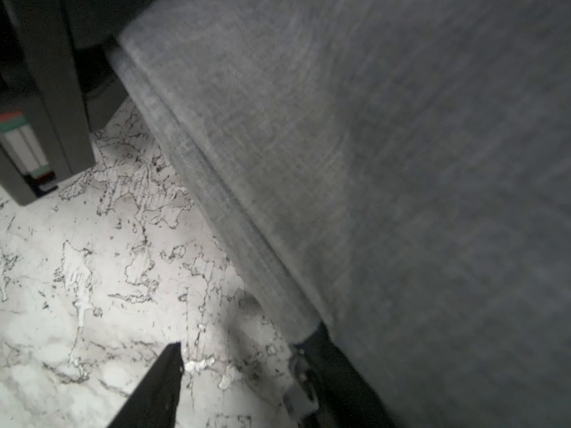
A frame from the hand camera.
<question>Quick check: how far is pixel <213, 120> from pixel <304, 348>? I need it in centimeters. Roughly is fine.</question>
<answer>That's roughly 6 centimeters.</answer>
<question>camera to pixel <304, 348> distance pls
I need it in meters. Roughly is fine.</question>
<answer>I'd estimate 0.08 meters.</answer>
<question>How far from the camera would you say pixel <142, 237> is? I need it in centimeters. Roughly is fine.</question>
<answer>That's 13 centimeters.</answer>
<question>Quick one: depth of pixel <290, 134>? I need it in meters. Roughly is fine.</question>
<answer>Roughly 0.07 meters from the viewpoint.</answer>
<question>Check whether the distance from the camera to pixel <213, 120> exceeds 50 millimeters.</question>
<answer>Yep.</answer>
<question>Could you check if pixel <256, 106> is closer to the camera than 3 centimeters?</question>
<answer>Nope.</answer>
